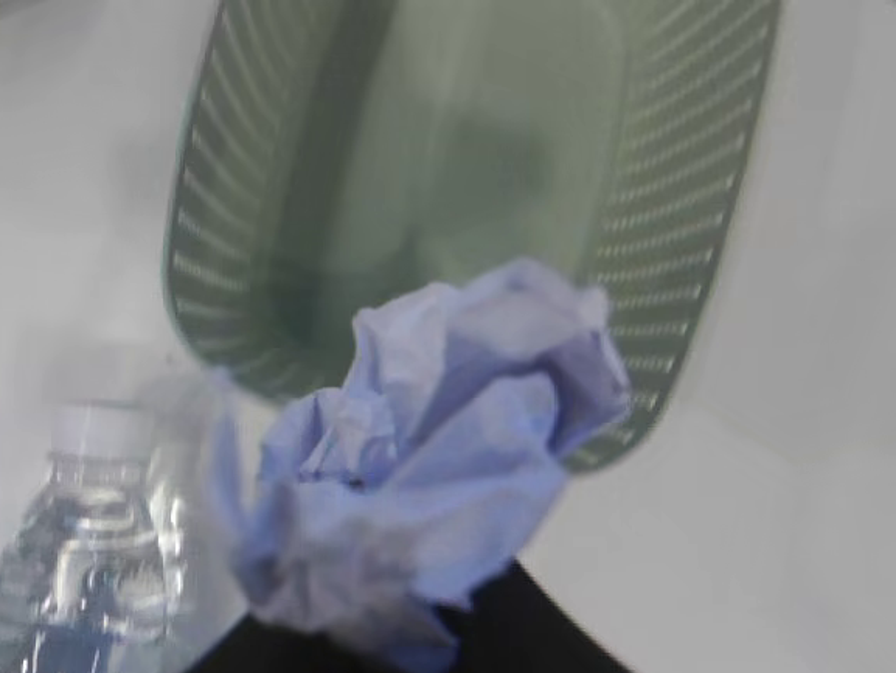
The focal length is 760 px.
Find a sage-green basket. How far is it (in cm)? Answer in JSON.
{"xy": [679, 265], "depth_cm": 23.7}
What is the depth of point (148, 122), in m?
0.295
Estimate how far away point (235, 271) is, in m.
0.257
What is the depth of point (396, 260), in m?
0.298
